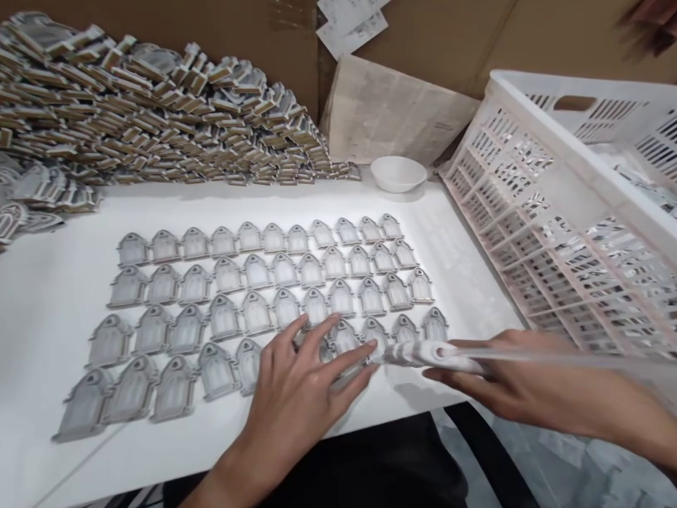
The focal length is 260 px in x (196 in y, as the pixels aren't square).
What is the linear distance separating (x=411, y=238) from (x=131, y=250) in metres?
0.434

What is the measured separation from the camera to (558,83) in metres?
0.370

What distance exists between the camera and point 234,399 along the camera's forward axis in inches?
11.84

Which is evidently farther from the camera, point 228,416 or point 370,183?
point 370,183

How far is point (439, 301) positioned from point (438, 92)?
448 millimetres

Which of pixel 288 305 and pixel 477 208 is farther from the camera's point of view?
pixel 477 208

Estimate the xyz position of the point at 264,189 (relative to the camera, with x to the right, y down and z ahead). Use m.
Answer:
(-0.136, -0.164, 0.525)

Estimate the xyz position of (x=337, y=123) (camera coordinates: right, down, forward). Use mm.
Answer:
(2, -299, 451)

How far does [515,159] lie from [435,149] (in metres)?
0.230

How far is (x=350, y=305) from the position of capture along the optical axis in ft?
1.222

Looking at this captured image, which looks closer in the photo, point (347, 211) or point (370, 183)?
point (347, 211)

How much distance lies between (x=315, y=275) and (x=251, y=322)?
0.383ft

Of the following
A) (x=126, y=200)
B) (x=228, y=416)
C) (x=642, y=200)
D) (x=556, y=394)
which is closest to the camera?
(x=556, y=394)

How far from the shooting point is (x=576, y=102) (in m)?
0.401

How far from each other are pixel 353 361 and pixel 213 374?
15.9cm

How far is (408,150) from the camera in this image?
53.5 centimetres

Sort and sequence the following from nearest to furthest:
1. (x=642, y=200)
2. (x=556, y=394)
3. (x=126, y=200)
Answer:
(x=556, y=394)
(x=642, y=200)
(x=126, y=200)

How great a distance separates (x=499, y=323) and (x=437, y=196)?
0.352 meters

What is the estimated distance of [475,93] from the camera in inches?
16.82

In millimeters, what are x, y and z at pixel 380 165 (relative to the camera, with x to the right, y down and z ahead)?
(88, -238, 519)

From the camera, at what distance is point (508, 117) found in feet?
1.113

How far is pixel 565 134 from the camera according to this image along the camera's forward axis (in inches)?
9.90

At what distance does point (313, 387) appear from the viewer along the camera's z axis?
0.257 meters
